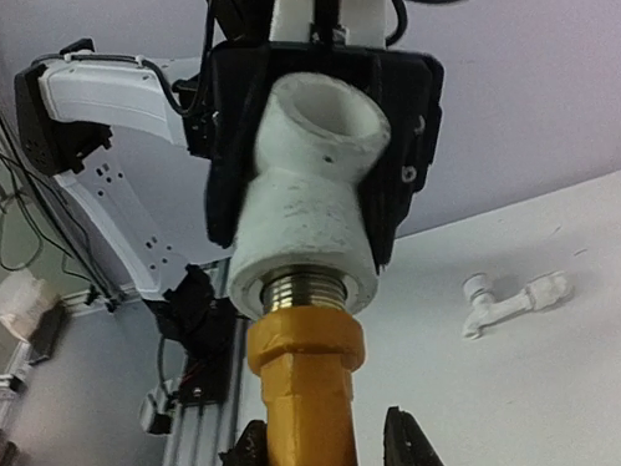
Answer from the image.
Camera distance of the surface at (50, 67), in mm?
That's 336mm.
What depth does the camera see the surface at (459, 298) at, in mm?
It's roughly 561mm from the lens.
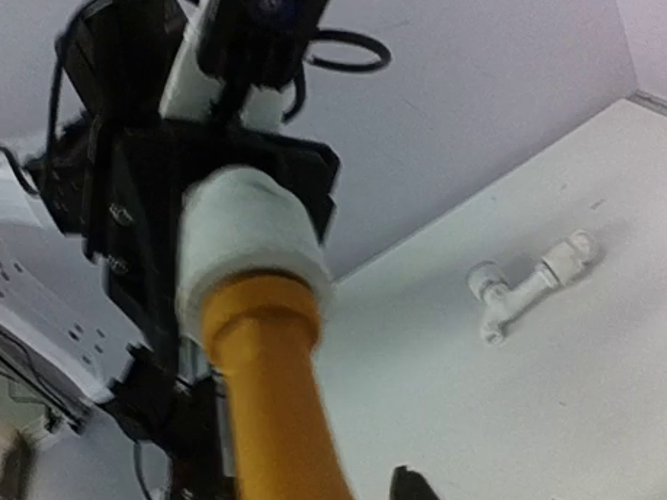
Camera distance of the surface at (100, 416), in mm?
That's 684mm.
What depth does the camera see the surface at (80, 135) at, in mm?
It's roughly 264mm from the lens.
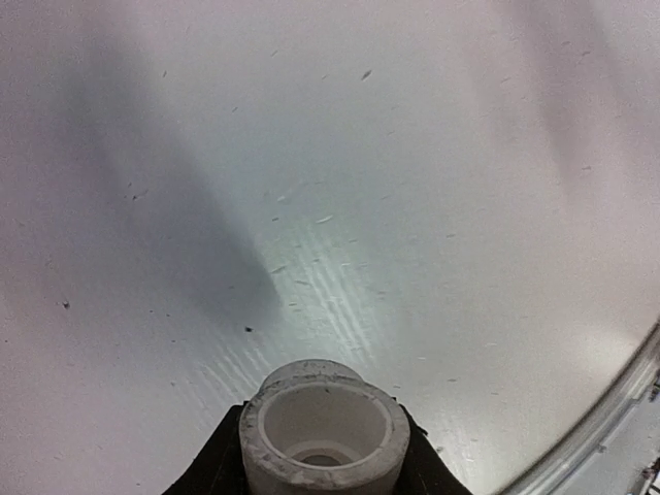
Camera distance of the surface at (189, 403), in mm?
That's 146mm.
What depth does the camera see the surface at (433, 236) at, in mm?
It's roughly 161mm from the lens.
